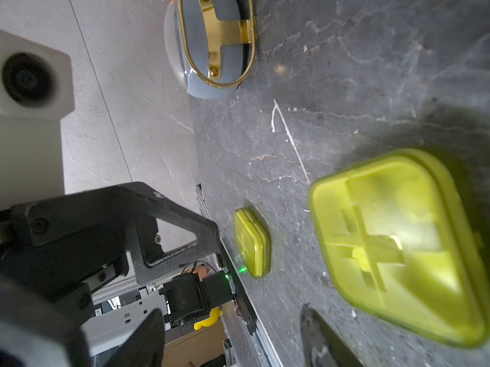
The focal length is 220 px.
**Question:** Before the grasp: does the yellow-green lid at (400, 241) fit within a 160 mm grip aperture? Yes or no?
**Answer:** Yes

